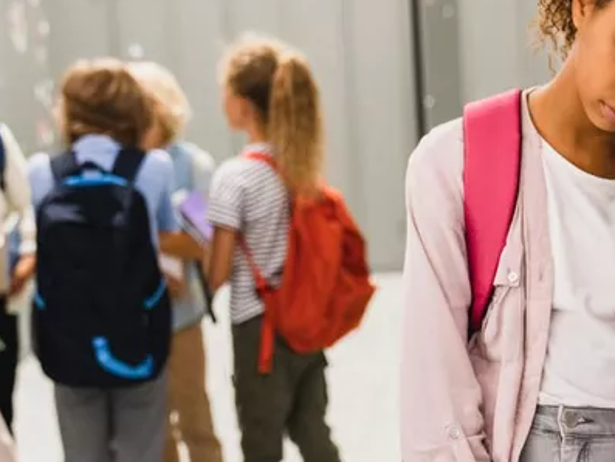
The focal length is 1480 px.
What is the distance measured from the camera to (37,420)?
6030 millimetres

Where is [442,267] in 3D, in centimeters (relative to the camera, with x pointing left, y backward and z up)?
(-16, -170, -4)

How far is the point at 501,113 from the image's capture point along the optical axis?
173 centimetres

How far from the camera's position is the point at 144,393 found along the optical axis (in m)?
3.62

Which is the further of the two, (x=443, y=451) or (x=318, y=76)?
(x=318, y=76)

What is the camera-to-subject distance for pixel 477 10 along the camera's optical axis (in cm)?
809

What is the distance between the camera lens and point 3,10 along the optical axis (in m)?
7.40

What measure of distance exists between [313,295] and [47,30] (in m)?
4.94

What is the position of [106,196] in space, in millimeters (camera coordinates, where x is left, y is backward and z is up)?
(474, -3488, 82)

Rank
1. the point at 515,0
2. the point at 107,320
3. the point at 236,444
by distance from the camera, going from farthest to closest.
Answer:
1. the point at 515,0
2. the point at 236,444
3. the point at 107,320

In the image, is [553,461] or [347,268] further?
[347,268]

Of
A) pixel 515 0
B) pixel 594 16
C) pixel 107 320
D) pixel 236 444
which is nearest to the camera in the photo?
pixel 594 16

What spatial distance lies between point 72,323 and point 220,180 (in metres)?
0.55

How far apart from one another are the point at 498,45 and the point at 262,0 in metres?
1.32

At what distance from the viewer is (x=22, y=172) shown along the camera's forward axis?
4.38 m

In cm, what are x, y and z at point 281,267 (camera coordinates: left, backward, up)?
(7, -377, -9)

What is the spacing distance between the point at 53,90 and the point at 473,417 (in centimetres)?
680

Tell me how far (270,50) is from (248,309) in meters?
0.68

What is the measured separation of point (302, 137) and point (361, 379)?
2.85 m

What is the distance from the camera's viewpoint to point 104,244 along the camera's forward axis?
3.48 metres

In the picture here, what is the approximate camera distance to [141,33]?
8288mm

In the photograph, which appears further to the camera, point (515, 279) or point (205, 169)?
point (205, 169)

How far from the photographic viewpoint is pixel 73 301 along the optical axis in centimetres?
350
